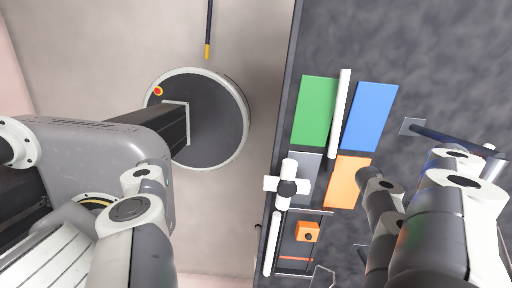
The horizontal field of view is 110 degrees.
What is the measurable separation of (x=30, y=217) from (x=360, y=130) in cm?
71.4

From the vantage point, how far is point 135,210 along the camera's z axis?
0.291 feet

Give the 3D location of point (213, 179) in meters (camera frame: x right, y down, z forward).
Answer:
(-0.336, 0.281, 1.435)

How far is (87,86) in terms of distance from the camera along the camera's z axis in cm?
119.6

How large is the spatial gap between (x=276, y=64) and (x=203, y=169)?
0.788m

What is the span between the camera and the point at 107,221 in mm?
84

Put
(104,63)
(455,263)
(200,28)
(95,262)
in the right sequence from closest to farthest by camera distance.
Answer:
(455,263) → (95,262) → (200,28) → (104,63)

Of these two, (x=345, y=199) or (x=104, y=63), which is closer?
(x=345, y=199)

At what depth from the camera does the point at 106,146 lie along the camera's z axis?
29.4cm

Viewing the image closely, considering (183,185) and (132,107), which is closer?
(132,107)

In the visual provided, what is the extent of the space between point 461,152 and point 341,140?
0.408 m

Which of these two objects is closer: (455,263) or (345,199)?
(455,263)

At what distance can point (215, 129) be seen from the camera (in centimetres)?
101.1

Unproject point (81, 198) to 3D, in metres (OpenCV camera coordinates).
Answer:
(-0.319, 0.100, 0.331)

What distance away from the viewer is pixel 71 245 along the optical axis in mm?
255

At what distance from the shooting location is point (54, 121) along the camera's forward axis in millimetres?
318

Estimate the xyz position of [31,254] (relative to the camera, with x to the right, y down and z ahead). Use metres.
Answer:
(-0.272, 0.134, 0.220)

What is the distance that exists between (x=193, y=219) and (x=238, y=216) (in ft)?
1.306

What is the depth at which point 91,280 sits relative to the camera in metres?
0.063

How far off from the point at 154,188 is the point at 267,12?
1203 millimetres

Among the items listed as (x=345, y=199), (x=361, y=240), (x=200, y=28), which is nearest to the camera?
(x=345, y=199)

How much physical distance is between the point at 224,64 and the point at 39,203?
3.359 feet

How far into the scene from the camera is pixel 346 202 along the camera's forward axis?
56.8 centimetres
